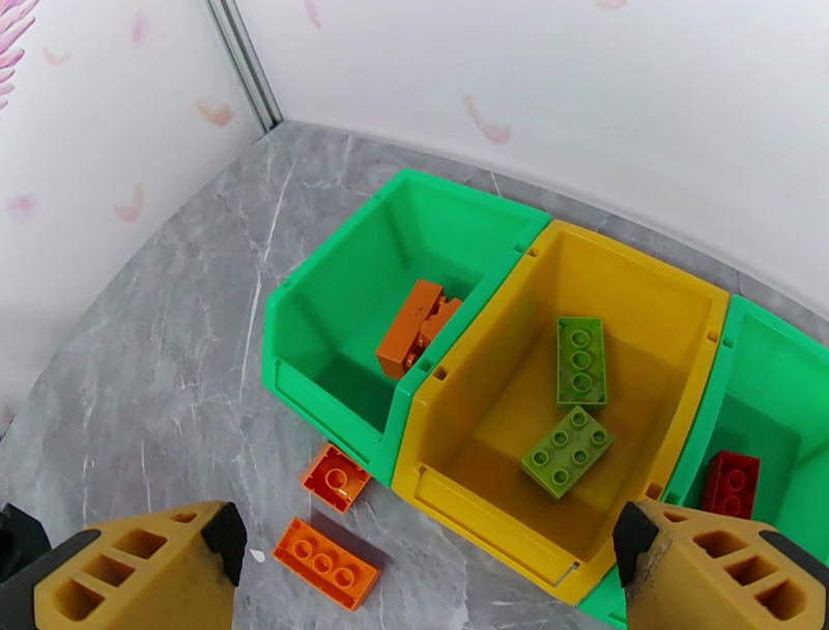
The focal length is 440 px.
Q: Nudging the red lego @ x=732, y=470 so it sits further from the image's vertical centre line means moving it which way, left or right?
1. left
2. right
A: 2. right
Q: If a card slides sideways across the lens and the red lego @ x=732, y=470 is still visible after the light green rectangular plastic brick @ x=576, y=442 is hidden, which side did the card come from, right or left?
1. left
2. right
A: 1. left
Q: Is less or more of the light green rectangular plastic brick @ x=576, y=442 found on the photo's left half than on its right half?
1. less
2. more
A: 1. less
